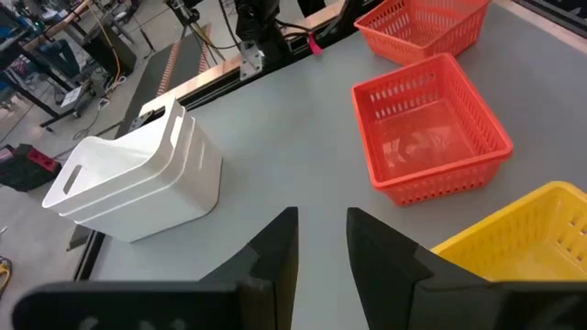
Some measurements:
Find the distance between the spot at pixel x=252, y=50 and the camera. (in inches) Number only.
25.1
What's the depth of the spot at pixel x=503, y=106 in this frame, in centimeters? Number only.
32.4
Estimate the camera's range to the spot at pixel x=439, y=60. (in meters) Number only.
0.324
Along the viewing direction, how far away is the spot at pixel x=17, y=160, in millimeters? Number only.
2662
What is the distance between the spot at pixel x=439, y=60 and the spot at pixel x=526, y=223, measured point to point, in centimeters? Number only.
19.4
